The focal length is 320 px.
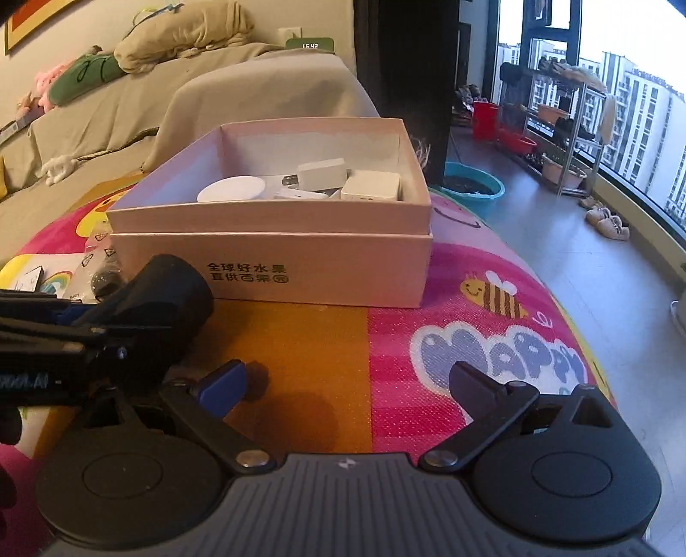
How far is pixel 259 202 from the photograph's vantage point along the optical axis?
14.9 centimetres

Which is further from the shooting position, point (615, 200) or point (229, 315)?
point (615, 200)

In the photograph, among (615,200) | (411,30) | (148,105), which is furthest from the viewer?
(615,200)

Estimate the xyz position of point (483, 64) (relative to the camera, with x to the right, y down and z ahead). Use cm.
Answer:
(148.5, -245.4, 259.5)

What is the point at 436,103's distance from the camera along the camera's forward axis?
0.843 metres

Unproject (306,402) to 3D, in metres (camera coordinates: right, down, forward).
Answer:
(-0.019, 0.054, 0.144)

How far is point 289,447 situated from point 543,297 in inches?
8.66

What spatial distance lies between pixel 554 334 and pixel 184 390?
0.222 meters

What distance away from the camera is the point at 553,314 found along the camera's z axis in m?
0.212

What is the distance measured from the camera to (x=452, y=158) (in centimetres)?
192.3

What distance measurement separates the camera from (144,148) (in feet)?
2.449

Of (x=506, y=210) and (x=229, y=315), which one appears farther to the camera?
(x=506, y=210)

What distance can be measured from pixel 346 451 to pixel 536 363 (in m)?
0.120

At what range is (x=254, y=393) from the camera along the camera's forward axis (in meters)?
0.147

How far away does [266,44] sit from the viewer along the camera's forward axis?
760mm

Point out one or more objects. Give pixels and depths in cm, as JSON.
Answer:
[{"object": "metal rack", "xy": [570, 148], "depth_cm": 143.5}, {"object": "box", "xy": [299, 266], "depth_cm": 17.1}, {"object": "beige-covered sofa", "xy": [214, 102], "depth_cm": 35.7}, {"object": "colourful play mat", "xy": [471, 334], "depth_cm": 17.2}, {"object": "teal basin", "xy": [471, 182], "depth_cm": 135.0}]

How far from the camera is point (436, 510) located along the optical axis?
0.041 m

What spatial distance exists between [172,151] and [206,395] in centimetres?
44.9
